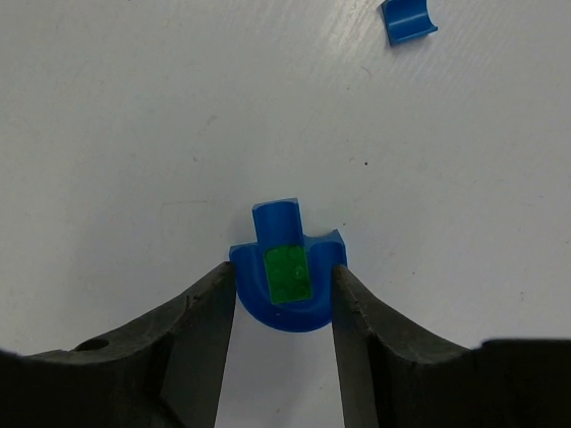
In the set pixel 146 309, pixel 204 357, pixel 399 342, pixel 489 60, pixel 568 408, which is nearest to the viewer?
pixel 568 408

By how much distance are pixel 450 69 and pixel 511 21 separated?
29 millimetres

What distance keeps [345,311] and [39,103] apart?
5.58 inches

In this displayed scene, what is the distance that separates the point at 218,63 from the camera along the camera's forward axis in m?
0.154

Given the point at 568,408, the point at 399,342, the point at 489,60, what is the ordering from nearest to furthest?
1. the point at 568,408
2. the point at 399,342
3. the point at 489,60

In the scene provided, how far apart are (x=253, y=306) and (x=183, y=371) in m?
0.085

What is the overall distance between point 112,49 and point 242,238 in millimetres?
89

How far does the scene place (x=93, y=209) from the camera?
16.9 cm

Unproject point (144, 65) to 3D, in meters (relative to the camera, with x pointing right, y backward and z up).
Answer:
(-0.054, -0.154, 0.057)

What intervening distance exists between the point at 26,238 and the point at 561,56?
23.4 cm

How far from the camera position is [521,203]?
6.84 inches

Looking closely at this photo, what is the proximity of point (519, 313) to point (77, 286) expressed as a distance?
0.208 meters

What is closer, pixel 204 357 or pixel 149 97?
pixel 204 357

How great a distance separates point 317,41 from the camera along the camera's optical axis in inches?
6.03

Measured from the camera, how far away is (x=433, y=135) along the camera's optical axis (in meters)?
0.164

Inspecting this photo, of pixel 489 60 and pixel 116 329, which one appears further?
pixel 489 60

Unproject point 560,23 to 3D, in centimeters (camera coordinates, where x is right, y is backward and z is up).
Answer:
(10.8, -15.3, 7.4)

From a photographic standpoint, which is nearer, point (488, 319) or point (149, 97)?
point (149, 97)

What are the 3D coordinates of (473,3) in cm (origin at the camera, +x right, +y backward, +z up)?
(7.2, -15.1, 8.0)

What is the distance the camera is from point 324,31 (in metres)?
0.152

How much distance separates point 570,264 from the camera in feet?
0.600

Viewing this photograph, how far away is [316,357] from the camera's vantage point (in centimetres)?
19.3

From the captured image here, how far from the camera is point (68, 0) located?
147mm
